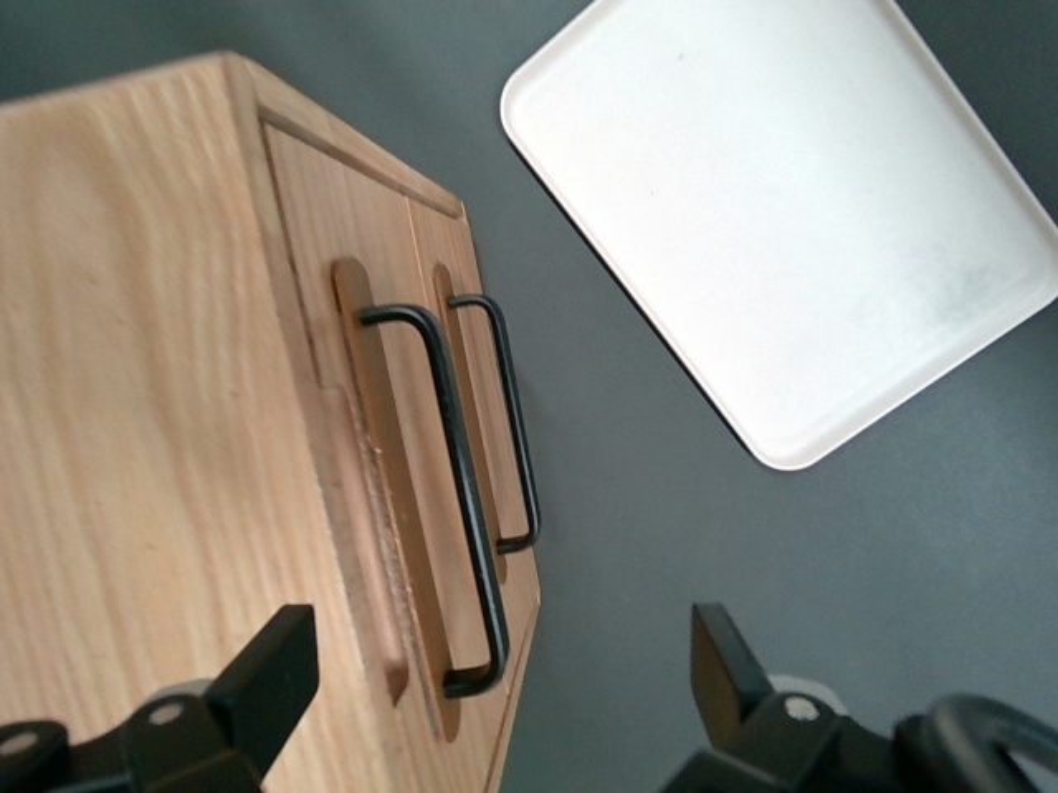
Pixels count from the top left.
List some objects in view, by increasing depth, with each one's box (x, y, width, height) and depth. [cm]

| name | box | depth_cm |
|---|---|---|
| wooden cabinet | [0, 56, 539, 737] | 20.0 |
| white rectangular tray | [501, 0, 557, 469] | 47.8 |

